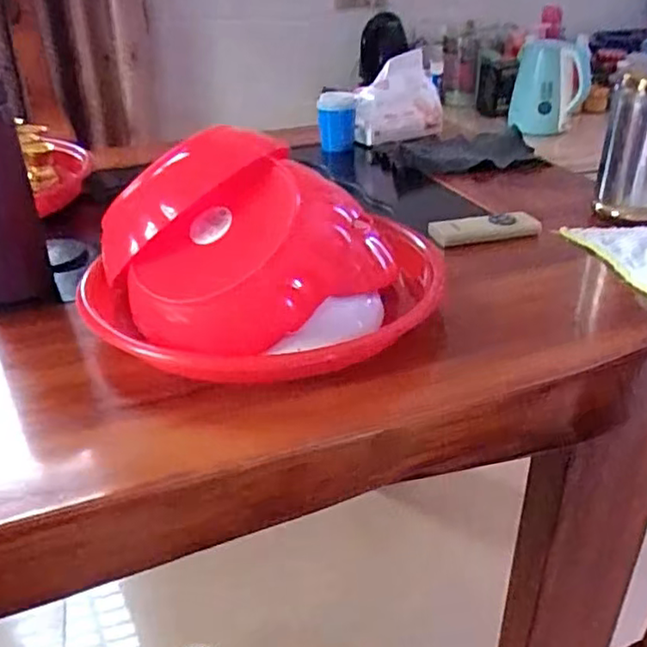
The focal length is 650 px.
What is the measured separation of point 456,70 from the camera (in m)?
1.720

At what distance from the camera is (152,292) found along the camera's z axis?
45.2 cm

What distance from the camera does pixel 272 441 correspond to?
40.4 cm

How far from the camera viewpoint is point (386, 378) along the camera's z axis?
1.499 feet

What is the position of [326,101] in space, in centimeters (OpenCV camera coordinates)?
(0.4, -31.3, 91.9)

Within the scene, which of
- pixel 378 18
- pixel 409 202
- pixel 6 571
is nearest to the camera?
pixel 6 571

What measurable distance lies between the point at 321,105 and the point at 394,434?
62.5 centimetres

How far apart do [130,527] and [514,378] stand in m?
0.261

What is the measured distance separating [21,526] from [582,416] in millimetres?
373

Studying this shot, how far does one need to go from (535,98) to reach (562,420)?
1139 mm

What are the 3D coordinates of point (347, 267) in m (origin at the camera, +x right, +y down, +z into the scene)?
(0.019, -0.044, 0.513)

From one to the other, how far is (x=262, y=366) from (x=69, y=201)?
49.4 cm

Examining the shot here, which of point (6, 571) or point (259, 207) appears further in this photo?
point (259, 207)

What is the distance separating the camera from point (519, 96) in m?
1.437

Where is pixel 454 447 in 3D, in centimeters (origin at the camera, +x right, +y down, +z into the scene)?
(8.8, 8.3, 43.6)

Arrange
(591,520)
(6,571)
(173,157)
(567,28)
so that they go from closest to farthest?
(6,571) → (173,157) → (591,520) → (567,28)

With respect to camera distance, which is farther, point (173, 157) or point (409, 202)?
point (409, 202)

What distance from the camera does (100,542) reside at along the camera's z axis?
14.59 inches

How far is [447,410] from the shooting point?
43.2 cm

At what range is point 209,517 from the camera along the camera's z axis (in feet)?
1.287

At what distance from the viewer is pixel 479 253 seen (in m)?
0.642

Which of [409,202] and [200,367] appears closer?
[200,367]

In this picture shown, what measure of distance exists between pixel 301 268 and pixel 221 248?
59mm
